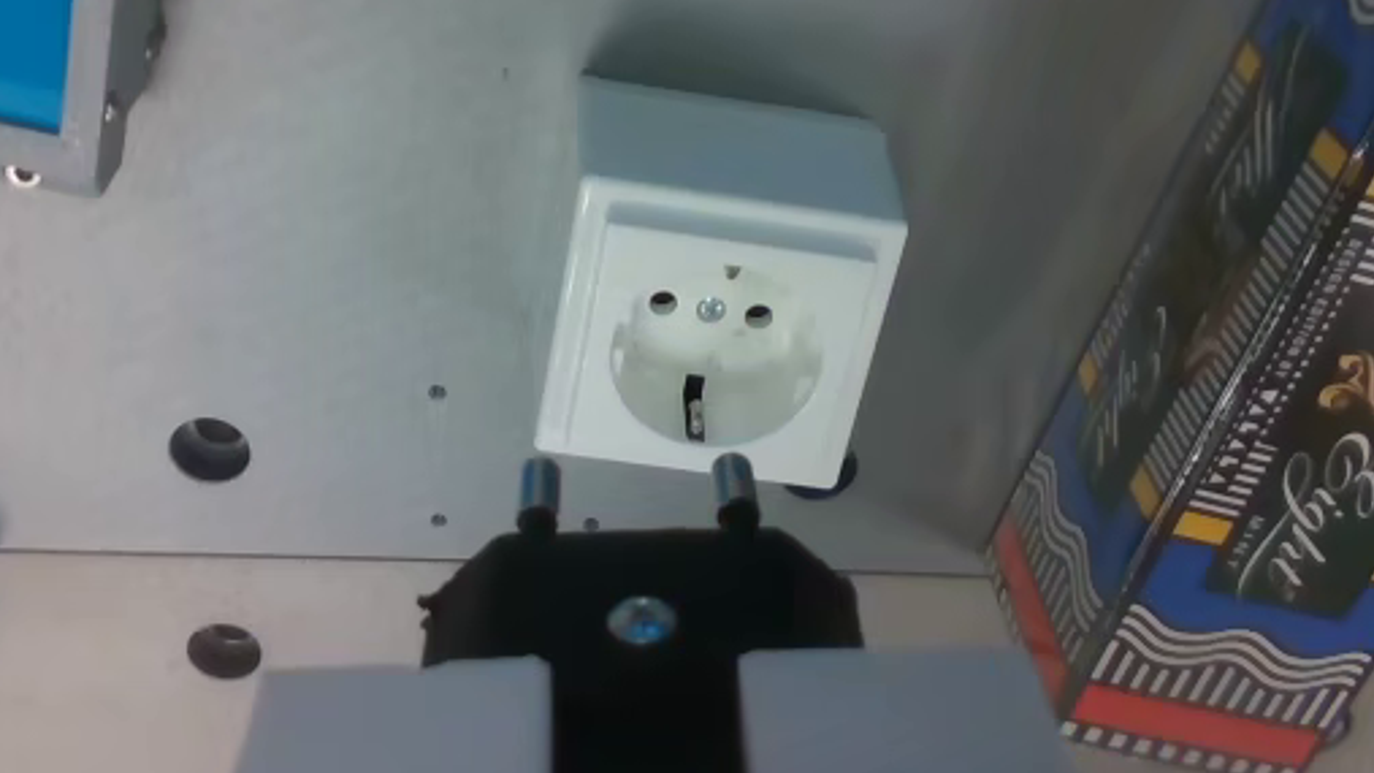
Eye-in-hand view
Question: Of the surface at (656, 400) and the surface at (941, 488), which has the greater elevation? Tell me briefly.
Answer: Of the surface at (656, 400) and the surface at (941, 488), the surface at (656, 400) is higher.

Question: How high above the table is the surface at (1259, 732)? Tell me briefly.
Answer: Measured up from the table, the surface at (1259, 732) is at 59 millimeters.

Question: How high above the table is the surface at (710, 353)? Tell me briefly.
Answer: The surface at (710, 353) is 33 millimeters above the table.

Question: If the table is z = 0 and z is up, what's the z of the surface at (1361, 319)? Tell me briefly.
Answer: Measured up from the table, the surface at (1361, 319) is at 57 millimeters.

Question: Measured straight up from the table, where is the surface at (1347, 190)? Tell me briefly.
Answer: Measured up from the table, the surface at (1347, 190) is at 54 millimeters.

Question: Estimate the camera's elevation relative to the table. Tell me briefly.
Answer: The camera is 308 millimeters above the table.

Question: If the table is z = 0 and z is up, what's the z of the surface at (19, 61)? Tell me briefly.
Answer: Relative to the table, the height of the surface at (19, 61) is 38 millimeters.

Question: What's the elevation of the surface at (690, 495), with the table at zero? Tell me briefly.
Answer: The surface at (690, 495) is 0 millimeters above the table.

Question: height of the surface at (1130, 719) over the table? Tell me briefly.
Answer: The surface at (1130, 719) is 60 millimeters above the table.

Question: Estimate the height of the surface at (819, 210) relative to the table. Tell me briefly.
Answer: The surface at (819, 210) is 44 millimeters above the table.

